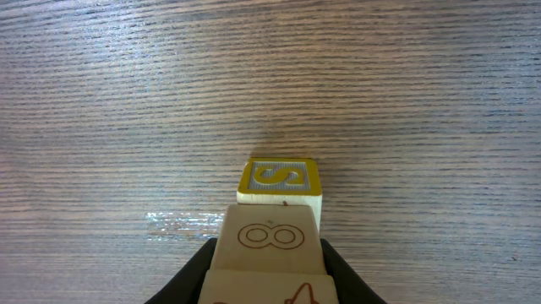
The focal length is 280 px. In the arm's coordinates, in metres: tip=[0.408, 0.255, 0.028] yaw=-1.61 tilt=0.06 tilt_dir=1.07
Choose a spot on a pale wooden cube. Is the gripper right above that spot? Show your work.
Pale wooden cube: at (270, 236)
Spot straight below the gripper: (272, 193)
Gap right in the image ~ 0.002 m
Gap up in the image ~ 0.014 m, ignoring height (the point only appears below the landing spot because of the viewpoint)
Image right, in the arm's axes = (cos(yaw), sin(yaw)) = (cos(-1.61), sin(-1.61)) = (-0.039, -0.999)
Image up, in the arm's axes = (-sin(yaw), cos(yaw)) = (0.999, -0.039)
Move = gap right * image right + gap up * image up = 0.002 * (-0.039, -0.999) + 0.014 * (0.999, -0.039) = (0.014, -0.003) m
New position = tip + move = (0.408, 0.255) + (0.014, -0.003) = (0.422, 0.252) m
Distance to move = sqrt(0.014**2 + (-0.003)**2) = 0.014 m
Lined up (within 0.02 m)? 0.014 < 0.02, so yes
